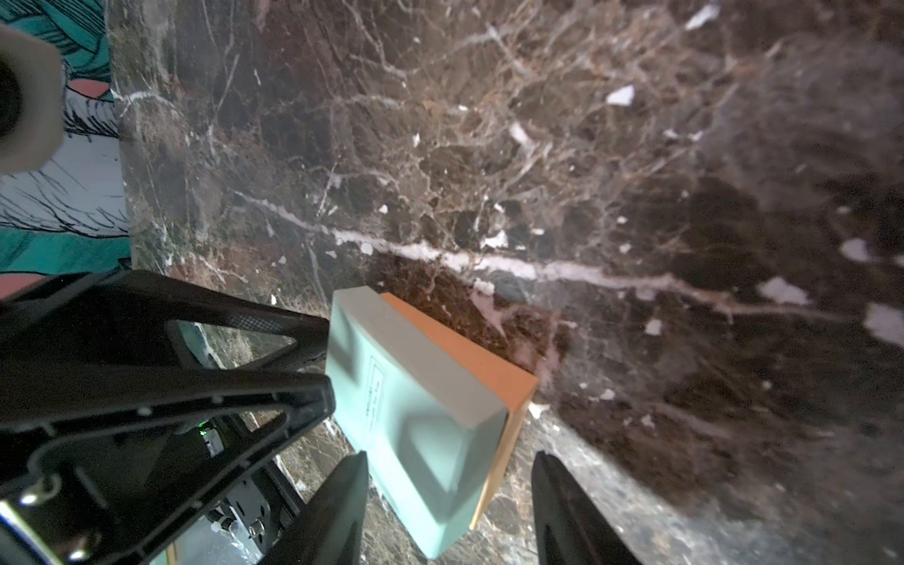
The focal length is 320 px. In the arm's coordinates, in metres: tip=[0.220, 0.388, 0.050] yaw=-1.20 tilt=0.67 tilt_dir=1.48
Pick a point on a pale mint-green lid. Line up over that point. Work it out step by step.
Pale mint-green lid: at (407, 415)
Spot straight below the gripper: (449, 471)
Error right in the image ≈ -0.014 m
Error up in the image ≈ 0.013 m
Image right, in the arm's axes = (cos(yaw), sin(yaw)) = (cos(-1.20), sin(-1.20)) = (0.362, -0.932)
Image up, in the arm's axes = (-sin(yaw), cos(yaw)) = (0.932, 0.362)
Move = error right * image right + error up * image up = -0.014 * (0.362, -0.932) + 0.013 * (0.932, 0.362) = (0.007, 0.018) m
Target = tip + move = (0.220, 0.388) + (0.007, 0.018) = (0.227, 0.406) m
Distance to move = sqrt(0.007^2 + 0.018^2) = 0.019 m
Already lined up (within 0.02 m)? 0.019 < 0.02, so yes
